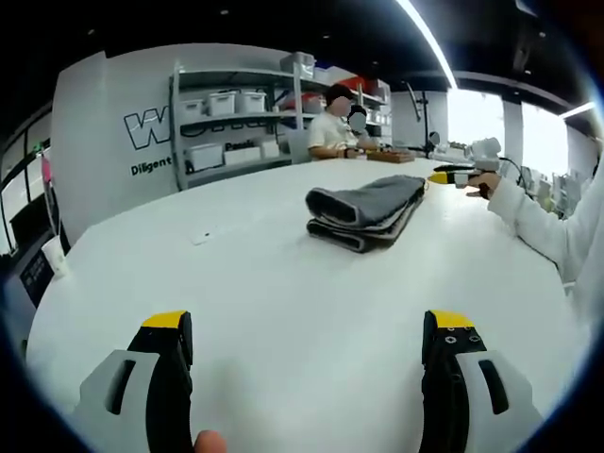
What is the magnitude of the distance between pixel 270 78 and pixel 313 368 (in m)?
2.912

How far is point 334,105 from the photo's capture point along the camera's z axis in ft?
4.722

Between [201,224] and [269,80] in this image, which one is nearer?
[201,224]

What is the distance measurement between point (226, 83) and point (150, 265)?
2.707m

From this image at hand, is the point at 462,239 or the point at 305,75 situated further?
the point at 305,75

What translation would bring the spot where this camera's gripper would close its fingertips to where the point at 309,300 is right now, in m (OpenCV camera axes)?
(0.006, 0.024, 0.066)

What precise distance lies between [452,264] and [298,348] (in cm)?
22.0

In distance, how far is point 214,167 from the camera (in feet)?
6.517

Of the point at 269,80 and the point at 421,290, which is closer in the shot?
the point at 421,290

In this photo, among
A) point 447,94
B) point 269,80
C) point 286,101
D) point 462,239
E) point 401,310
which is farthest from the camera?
point 447,94

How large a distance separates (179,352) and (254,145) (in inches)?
117.62

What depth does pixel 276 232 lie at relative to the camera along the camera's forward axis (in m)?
0.337

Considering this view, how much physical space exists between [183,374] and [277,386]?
7.2cm

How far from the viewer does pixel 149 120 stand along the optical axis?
1.563 meters

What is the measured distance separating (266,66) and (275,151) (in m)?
1.536

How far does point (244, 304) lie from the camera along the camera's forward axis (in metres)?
0.187

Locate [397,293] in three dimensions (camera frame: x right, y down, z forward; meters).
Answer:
(0.096, 0.071, 0.184)

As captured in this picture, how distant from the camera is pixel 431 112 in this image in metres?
4.538

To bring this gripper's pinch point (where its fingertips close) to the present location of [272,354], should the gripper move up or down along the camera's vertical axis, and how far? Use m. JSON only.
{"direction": "down", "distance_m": 0.051}

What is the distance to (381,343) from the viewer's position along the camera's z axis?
5.26 inches

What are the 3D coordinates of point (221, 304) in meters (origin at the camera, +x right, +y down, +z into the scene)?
(-0.089, 0.082, 0.185)

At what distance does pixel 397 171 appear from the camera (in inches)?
34.59

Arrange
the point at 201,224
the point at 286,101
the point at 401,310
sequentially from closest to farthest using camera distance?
the point at 401,310 → the point at 201,224 → the point at 286,101

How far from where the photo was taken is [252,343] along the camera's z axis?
143 mm

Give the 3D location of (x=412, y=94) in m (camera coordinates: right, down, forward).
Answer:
(1.068, -1.309, 1.465)

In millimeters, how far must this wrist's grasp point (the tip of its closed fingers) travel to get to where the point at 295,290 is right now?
83

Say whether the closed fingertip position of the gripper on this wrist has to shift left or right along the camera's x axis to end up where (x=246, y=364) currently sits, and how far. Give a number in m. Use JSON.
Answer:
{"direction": "left", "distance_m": 0.043}
